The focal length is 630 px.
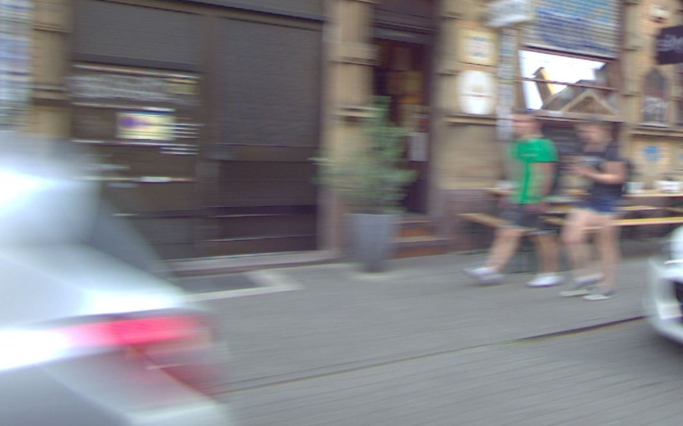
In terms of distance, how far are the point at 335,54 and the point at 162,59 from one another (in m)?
1.74

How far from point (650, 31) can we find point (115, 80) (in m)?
7.55

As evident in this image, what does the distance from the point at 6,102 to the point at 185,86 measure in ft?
4.92

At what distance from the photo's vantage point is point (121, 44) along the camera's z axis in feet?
20.6

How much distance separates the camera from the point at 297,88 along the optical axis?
771 centimetres

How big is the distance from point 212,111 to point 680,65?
26.8 feet

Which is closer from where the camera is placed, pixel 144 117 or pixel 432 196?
pixel 144 117

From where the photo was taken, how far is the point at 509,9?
7124 millimetres

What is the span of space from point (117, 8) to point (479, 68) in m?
4.14

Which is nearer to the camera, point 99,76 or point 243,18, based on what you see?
point 99,76

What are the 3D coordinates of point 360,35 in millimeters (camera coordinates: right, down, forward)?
(223, -1934, 7153)

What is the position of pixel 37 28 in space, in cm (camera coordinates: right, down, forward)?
(-257, -154, 586)

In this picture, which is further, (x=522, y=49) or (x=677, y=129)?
(x=677, y=129)

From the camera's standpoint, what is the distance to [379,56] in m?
8.97

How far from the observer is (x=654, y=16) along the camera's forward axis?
9.18m

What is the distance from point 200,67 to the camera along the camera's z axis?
21.8ft

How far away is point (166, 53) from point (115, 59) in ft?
1.51

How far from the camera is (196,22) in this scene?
650 cm

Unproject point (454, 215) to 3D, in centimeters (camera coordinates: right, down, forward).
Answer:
(138, 4, 762)

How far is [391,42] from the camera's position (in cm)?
877

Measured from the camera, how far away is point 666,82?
30.7 feet

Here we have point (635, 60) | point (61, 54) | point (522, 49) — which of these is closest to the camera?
point (61, 54)

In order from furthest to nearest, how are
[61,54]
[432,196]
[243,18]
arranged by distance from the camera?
[432,196], [243,18], [61,54]
